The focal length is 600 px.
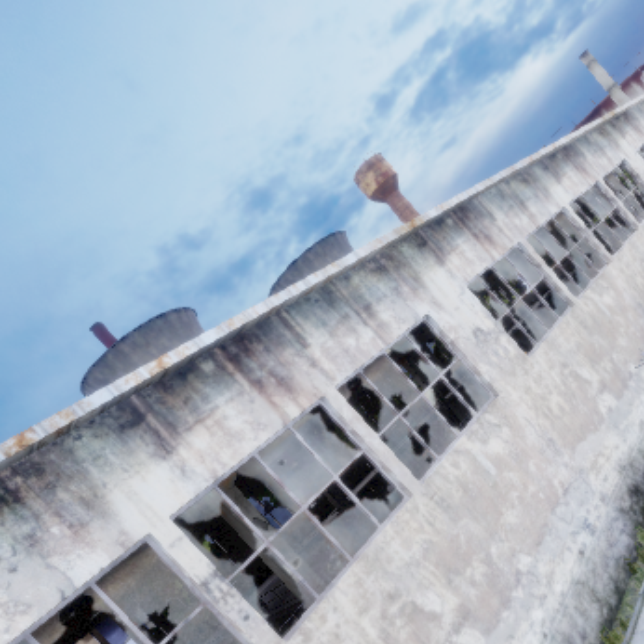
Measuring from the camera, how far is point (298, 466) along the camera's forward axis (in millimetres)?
28612

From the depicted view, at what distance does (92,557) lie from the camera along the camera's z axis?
8510 mm

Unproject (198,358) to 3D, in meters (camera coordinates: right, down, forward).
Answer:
(-2.08, 0.71, 11.02)

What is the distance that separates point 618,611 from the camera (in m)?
11.8

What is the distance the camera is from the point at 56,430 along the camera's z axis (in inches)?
352

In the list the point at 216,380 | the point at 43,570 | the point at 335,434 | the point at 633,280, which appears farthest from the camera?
the point at 335,434

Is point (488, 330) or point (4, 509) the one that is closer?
point (4, 509)

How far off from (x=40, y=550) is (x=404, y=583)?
5.70 m

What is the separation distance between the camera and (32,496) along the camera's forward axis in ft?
28.5

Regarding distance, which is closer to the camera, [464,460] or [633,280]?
[464,460]

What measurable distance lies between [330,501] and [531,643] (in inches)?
721

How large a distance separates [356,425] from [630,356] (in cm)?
1110

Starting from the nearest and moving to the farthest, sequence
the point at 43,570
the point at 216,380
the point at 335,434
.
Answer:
1. the point at 43,570
2. the point at 216,380
3. the point at 335,434

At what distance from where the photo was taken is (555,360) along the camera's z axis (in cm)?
1583

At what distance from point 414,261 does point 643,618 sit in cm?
988

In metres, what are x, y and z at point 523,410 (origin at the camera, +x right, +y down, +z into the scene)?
(5.05, 2.22, 14.11)

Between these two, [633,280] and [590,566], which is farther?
[633,280]

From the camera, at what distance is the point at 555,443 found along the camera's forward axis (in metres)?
14.0

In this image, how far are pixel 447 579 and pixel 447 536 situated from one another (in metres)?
0.85

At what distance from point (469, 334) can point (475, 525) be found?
16.7 ft

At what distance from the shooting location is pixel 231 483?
12849mm

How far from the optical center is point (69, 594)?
815 cm

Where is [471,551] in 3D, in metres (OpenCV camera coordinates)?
(2.99, 4.61, 11.11)
